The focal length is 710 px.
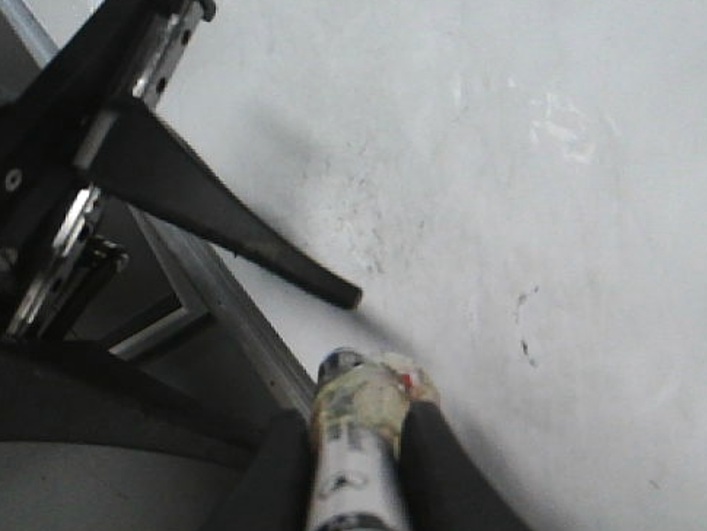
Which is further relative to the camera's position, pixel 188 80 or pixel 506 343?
pixel 188 80

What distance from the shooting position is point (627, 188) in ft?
0.626

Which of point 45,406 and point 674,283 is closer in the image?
point 45,406

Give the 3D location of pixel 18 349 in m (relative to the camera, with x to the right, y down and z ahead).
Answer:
(-0.077, 0.019, 0.163)

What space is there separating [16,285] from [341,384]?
0.096 metres

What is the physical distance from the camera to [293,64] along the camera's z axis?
0.950ft

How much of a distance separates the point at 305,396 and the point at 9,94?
153mm

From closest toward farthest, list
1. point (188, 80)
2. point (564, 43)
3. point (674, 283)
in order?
point (674, 283)
point (564, 43)
point (188, 80)

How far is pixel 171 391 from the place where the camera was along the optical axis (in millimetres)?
176

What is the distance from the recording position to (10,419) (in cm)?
16.2

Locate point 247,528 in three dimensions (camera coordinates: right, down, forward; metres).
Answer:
(-0.012, 0.029, 0.078)

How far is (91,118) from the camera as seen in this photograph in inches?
6.85

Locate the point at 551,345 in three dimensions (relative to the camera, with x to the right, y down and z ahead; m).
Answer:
(0.057, 0.023, 0.205)

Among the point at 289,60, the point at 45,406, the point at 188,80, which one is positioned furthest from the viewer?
the point at 188,80

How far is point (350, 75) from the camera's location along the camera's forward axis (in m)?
0.265

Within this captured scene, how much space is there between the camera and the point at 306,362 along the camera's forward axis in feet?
0.914

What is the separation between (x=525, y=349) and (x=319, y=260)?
9.4cm

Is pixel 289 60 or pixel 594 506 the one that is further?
pixel 289 60

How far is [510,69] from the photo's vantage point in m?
0.216

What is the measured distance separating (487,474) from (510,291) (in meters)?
0.057

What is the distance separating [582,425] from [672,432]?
0.94 inches

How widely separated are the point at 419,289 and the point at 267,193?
0.301 feet

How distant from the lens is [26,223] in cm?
17.4
